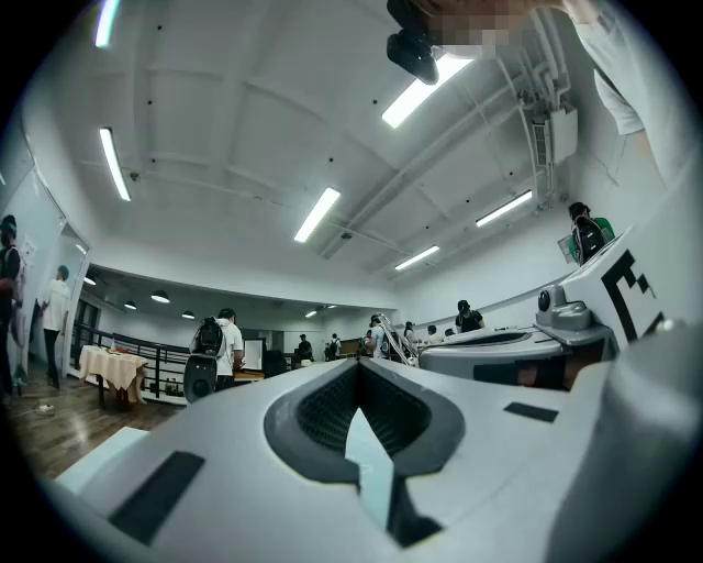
Q: Camera distance of the spot at pixel column 441, row 236, in meters? Roughly is fine.
A: 3.7
Q: Between the spot at pixel column 275, row 209 and the spot at pixel column 303, row 224, which is at greater depth?
A: spot at pixel column 275, row 209
Q: Checking: how far is the spot at pixel column 323, row 335 from my camera right now, in meters? Roughly is fine.
A: 5.6
Q: Depth reading at the spot at pixel column 296, row 219, in meters? Roughly is fine.
A: 3.2
Q: Tell me the distance from the viewpoint to the spot at pixel column 243, row 205. Use meters. Roughly is fine.
A: 2.6
Q: What's the camera's distance to the spot at pixel column 445, row 213, in meters? Roughly is fine.
A: 3.2
